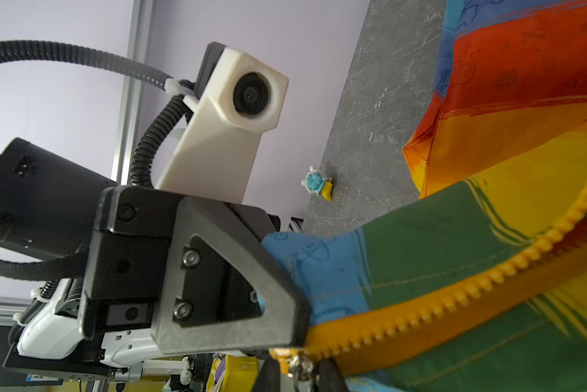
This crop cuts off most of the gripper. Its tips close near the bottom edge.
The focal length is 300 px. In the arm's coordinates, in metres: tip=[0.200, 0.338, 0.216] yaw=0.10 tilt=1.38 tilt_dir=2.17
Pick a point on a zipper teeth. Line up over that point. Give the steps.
Zipper teeth: at (436, 310)
Spot straight below the gripper: (293, 374)
Gap right in the image ≈ 0.033 m
Gap up in the image ≈ 0.014 m
Image right, in the arm's axes = (cos(yaw), sin(yaw)) = (cos(0.10), sin(0.10)) = (0.995, 0.100)
Image up, in the arm's axes = (-sin(yaw), cos(yaw)) = (-0.100, 0.995)
Move = gap right × image right + gap up × image up = 0.033 × (0.995, 0.100) + 0.014 × (-0.100, 0.995) = (0.031, 0.017) m
Target = tip + move = (0.200, 0.338) + (0.031, 0.017) = (0.231, 0.355) m
Distance to move = √(0.031² + 0.017²) = 0.035 m
Lined up to begin with (within 0.02 m)? 0.035 ≥ 0.02, so no
